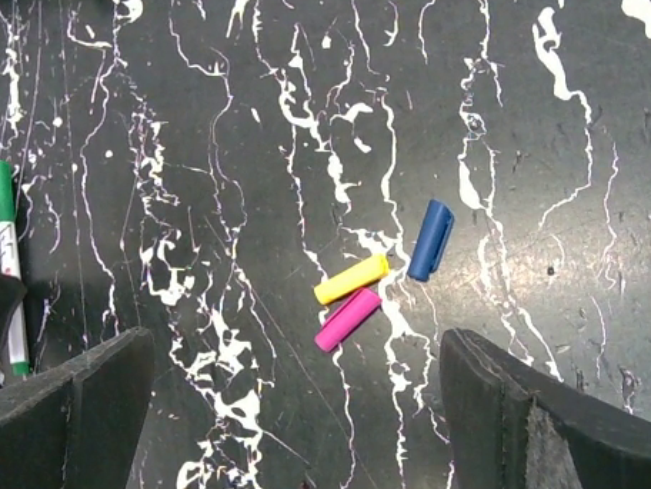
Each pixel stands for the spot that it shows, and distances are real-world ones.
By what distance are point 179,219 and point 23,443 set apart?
272 millimetres

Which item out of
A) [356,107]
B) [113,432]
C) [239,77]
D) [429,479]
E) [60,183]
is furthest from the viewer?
[60,183]

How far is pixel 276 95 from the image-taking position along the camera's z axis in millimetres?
340

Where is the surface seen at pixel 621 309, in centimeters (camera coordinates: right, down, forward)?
(14.6, 3.2, 27.3)

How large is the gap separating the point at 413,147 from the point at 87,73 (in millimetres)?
225

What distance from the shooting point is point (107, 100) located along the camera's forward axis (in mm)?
371

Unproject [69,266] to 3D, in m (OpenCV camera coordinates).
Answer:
(-0.165, 0.014, 0.359)

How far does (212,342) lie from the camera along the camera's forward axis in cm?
32.6

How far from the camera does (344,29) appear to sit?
0.335 metres

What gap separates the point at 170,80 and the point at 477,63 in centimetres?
18.8

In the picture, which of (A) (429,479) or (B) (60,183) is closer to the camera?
(A) (429,479)

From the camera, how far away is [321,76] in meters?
0.334

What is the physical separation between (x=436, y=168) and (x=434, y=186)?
0.034 ft

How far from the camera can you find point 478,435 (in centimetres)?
11.3

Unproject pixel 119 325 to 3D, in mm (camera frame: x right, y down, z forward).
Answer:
(-127, 50, 343)

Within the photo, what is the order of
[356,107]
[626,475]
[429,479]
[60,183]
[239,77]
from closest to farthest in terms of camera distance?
[626,475] → [429,479] → [356,107] → [239,77] → [60,183]

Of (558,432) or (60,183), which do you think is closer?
(558,432)

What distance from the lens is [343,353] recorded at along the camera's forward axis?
0.305m

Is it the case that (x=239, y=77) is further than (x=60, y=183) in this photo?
No

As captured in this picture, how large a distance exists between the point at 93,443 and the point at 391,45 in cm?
28.0

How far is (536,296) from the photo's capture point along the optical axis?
0.284 m

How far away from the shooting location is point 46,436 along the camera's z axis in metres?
0.086

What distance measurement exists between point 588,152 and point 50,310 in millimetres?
332
